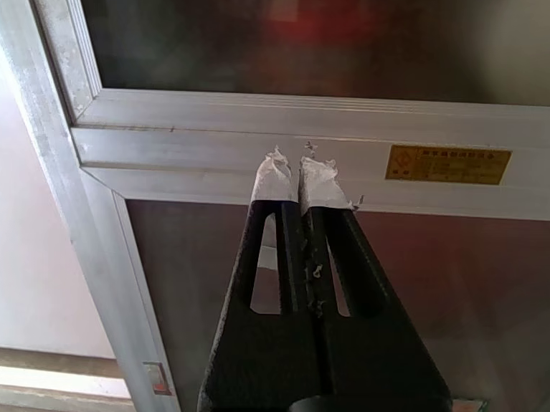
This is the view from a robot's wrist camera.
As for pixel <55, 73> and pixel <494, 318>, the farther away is pixel <494, 318>.
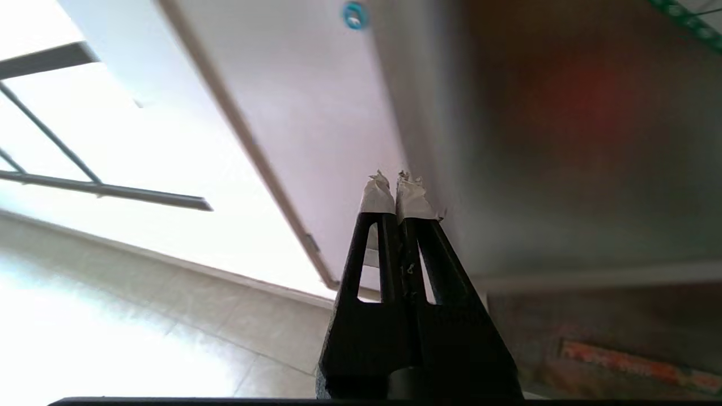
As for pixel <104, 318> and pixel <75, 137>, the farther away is pixel <104, 318>.
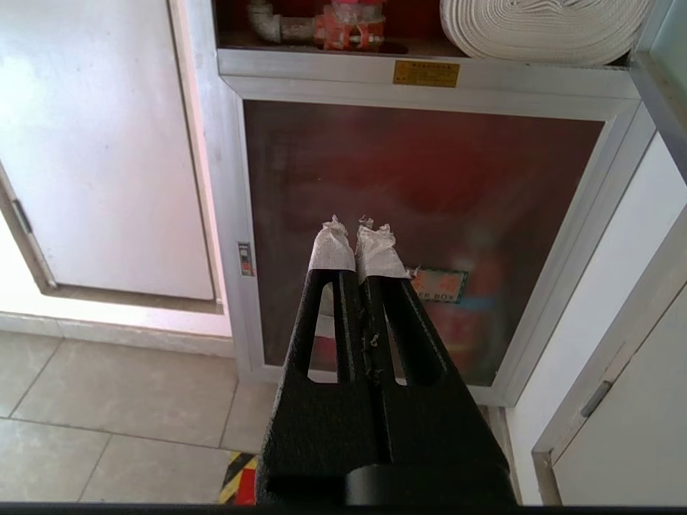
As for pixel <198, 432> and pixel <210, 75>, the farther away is pixel <198, 432>.
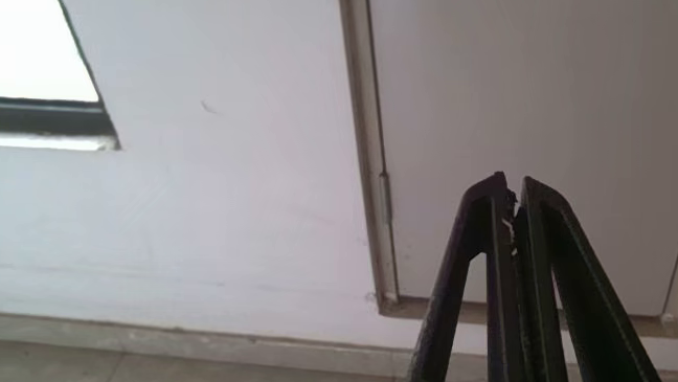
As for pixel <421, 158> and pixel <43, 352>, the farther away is pixel <43, 352>.
